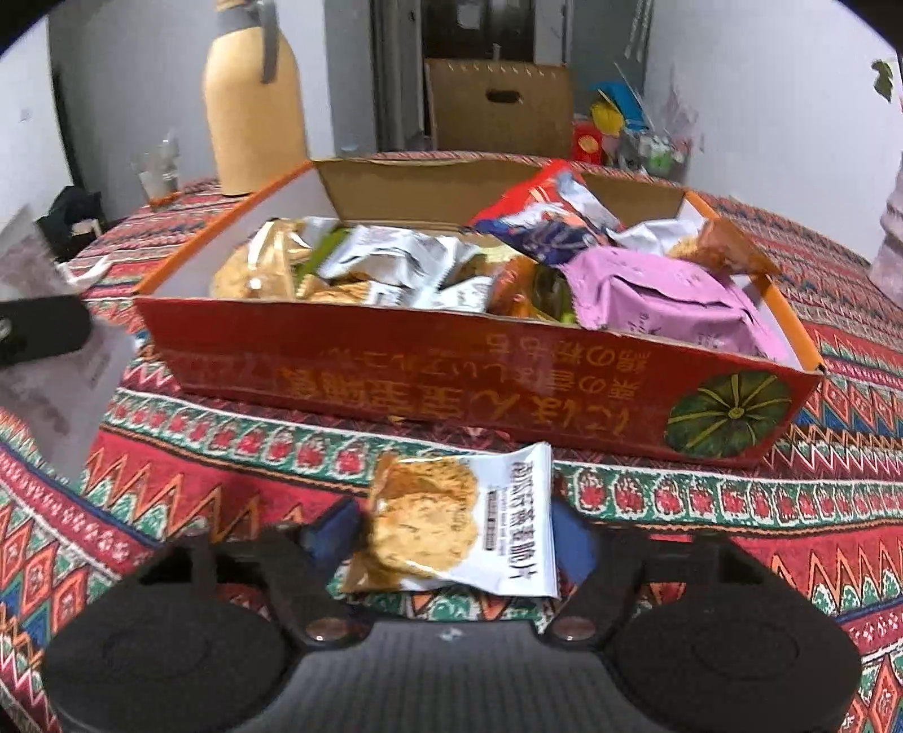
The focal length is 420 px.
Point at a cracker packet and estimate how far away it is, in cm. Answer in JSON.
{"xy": [472, 520], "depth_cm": 13.5}
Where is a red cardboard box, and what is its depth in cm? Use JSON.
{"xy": [562, 385], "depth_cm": 15.5}
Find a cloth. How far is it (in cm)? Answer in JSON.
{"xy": [155, 474], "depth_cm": 17.4}
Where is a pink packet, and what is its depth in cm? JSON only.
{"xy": [628, 291], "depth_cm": 13.6}
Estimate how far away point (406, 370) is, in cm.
16.4
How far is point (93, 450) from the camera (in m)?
0.18
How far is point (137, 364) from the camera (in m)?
0.23
